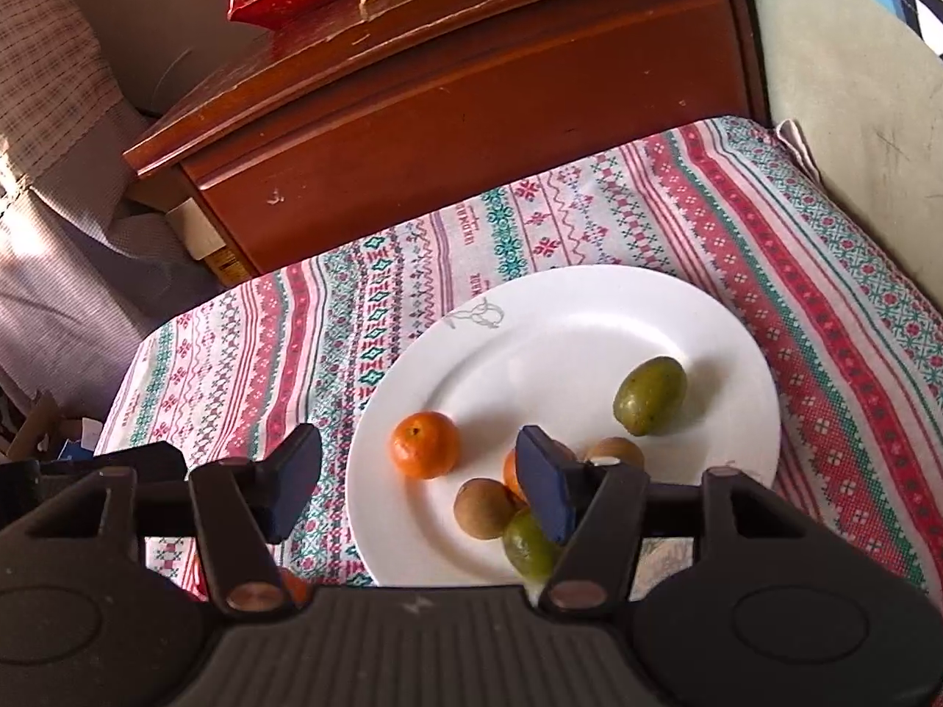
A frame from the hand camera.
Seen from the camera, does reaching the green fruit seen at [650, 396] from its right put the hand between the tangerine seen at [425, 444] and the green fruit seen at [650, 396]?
no

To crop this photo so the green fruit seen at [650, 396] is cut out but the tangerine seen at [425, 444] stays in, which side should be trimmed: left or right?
right

